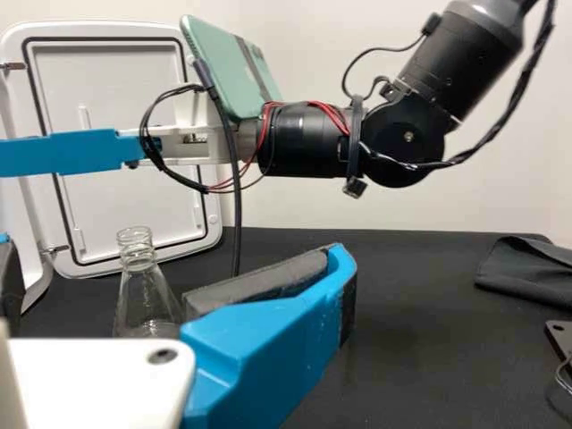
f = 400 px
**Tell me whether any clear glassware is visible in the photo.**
Yes, there is some.

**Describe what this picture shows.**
A black robot arm with a phone-like green object mounted on it reaches over a black-covered table, with a clear glass flask, an open white door or lid behind it, and blue gripper fingers in the foreground.

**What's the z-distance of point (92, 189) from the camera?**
About 62.6 cm

